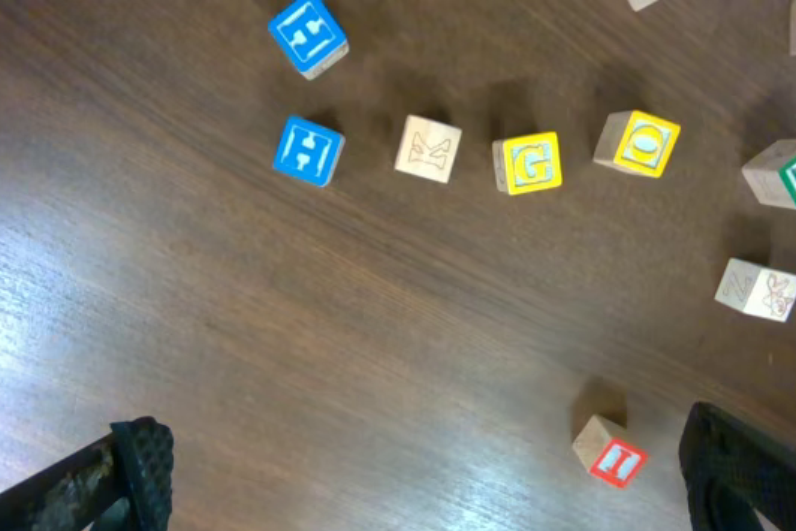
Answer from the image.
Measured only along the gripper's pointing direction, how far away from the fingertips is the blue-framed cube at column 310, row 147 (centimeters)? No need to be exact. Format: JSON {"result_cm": 19}
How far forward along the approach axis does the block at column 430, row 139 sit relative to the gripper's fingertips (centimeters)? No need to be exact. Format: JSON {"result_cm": 20}
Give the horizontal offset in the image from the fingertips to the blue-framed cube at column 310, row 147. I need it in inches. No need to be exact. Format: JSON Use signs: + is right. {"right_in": -2}
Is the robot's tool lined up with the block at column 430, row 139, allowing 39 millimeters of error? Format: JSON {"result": true}
